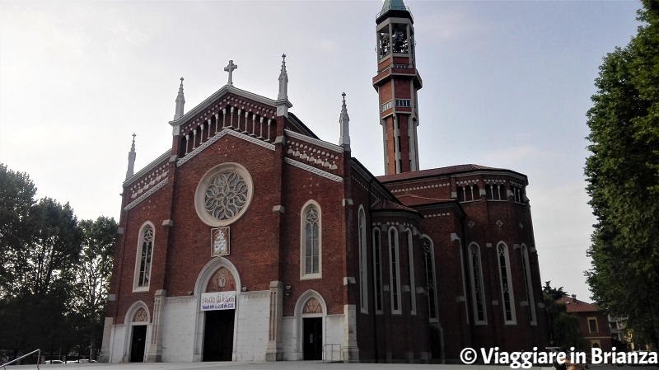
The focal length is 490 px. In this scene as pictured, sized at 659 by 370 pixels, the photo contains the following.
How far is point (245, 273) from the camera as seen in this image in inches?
1081

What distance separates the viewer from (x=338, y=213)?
86.3 ft

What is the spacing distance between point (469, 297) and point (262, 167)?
18626mm

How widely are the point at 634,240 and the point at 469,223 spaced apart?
18.7m

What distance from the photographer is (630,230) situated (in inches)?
799

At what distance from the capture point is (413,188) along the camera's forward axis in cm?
4125

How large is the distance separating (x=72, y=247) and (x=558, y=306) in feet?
162

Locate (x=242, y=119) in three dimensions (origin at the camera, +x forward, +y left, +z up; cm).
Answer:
(3105, 555, 415)

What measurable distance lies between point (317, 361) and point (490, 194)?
21.4m

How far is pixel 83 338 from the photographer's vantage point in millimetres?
47781

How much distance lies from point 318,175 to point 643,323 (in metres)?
21.2

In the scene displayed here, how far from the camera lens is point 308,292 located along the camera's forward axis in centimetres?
2566

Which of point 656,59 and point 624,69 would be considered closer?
point 656,59

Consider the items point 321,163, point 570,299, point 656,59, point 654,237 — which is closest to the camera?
point 656,59

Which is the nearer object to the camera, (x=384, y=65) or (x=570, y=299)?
(x=384, y=65)

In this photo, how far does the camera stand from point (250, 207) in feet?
94.1

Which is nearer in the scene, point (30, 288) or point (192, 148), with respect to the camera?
point (192, 148)

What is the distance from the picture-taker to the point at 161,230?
30891mm

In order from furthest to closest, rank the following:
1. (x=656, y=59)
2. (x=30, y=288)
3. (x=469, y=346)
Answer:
(x=30, y=288)
(x=469, y=346)
(x=656, y=59)

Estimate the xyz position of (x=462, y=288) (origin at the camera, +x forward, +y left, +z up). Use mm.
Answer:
(35094, -9598, -7429)

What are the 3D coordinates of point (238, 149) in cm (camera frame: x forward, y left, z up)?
(3033, 568, 221)

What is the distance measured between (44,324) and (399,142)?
3806cm

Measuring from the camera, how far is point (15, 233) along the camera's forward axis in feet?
128
